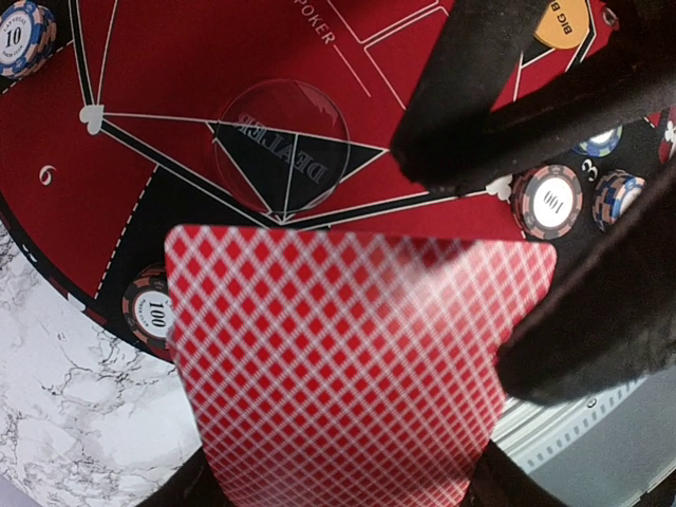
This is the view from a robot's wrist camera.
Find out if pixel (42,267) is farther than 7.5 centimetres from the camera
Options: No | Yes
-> Yes
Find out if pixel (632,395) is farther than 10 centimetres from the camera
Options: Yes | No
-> Yes
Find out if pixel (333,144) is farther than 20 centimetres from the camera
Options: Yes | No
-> No
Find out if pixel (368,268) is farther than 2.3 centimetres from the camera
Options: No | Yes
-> Yes
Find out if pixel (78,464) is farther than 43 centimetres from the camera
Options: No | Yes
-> No
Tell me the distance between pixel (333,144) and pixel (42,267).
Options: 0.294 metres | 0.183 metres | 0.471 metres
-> 0.183 metres
